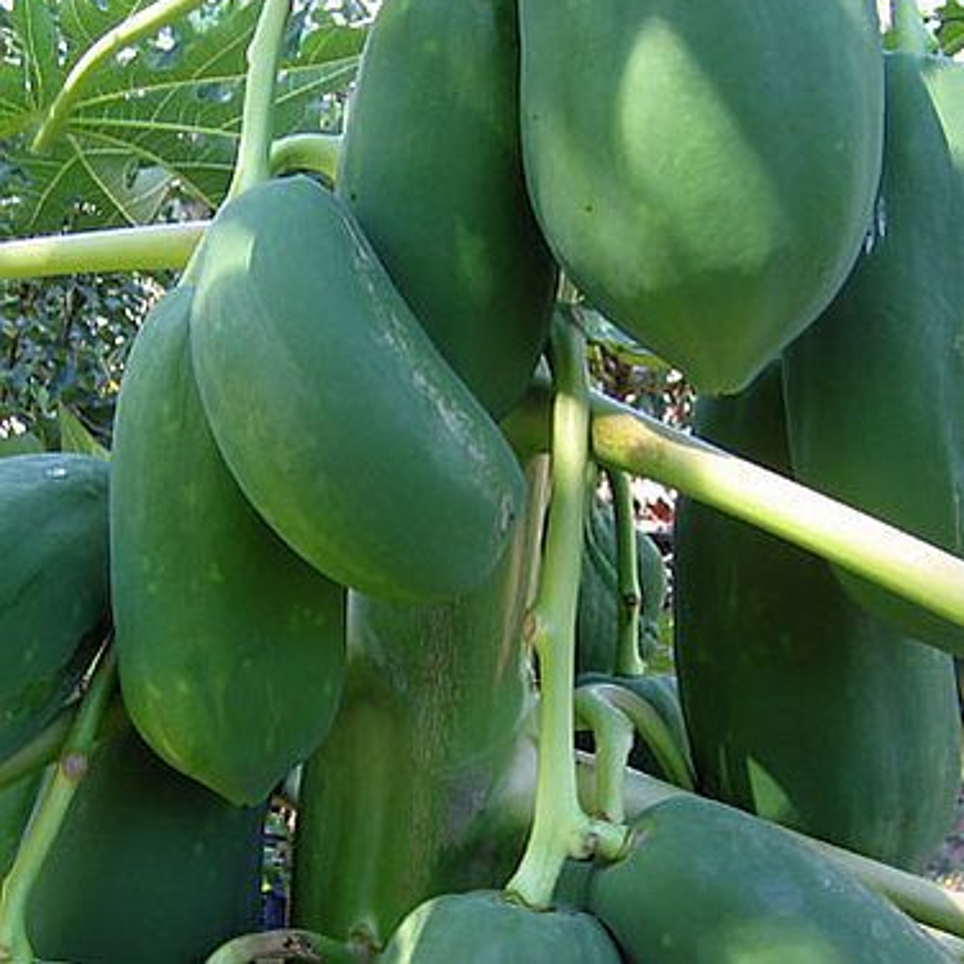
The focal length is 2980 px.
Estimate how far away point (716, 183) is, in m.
1.163
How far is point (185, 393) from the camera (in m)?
1.260
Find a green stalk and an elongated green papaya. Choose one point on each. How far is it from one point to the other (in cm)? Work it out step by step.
Green stalk: at (560, 637), depth ≈ 127.2 cm
Elongated green papaya: at (955, 352), depth ≈ 126.5 cm
Difference in the image plane ≈ 20.7 cm
Depth difference = 127.2 - 126.5 = 0.7 cm
Distance = sqrt(difference in the image plane^2 + depth difference^2) = sqrt(20.7^2 + 0.7^2) = 20.7 cm
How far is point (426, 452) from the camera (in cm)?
119.2
